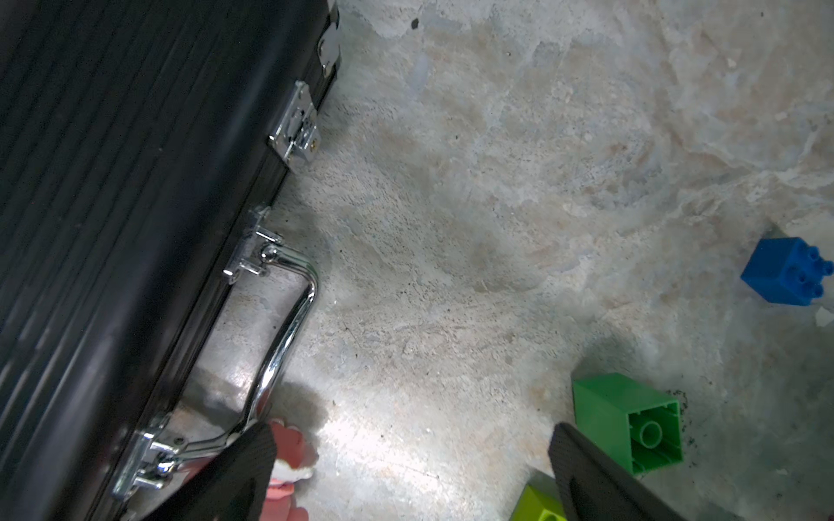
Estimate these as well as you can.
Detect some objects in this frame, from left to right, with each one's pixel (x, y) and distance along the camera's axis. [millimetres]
black briefcase: [146, 146], 93 mm
pink toy figure: [295, 461], 134 mm
green toy block: [637, 425], 154 mm

